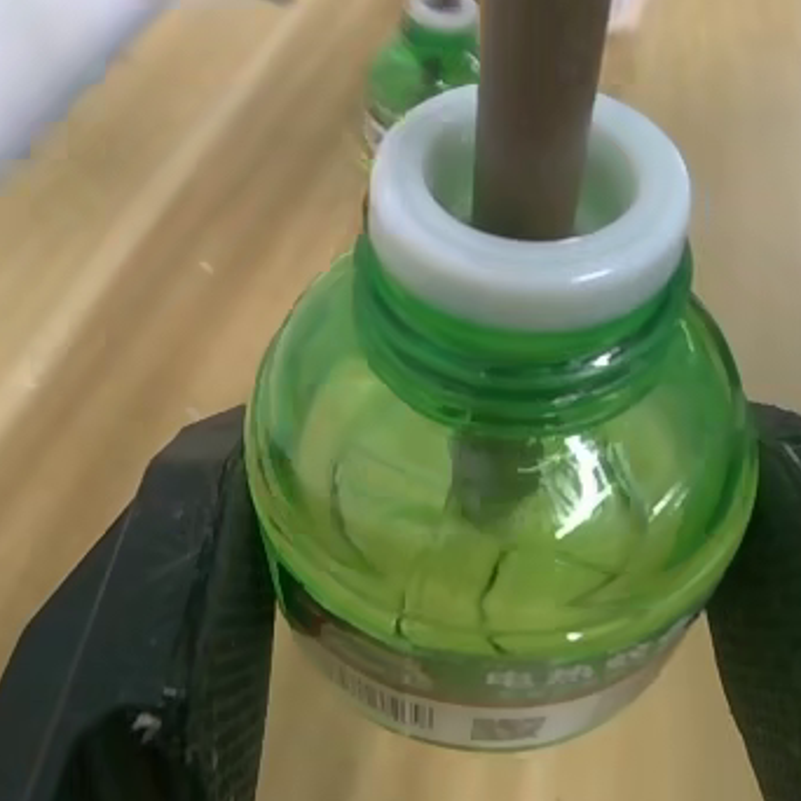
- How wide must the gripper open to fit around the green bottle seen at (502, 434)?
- Approx. 0.040 m.
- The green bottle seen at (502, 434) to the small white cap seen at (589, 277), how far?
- Approx. 0.014 m.
